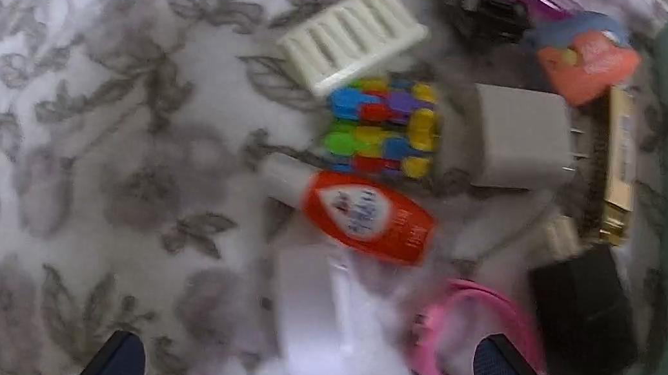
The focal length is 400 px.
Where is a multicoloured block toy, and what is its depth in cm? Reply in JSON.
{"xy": [383, 132], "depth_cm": 14.3}
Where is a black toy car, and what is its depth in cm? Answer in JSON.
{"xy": [486, 18], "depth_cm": 14.4}
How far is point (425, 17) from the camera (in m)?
0.181
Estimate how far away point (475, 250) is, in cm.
15.8
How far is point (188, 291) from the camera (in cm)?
16.9
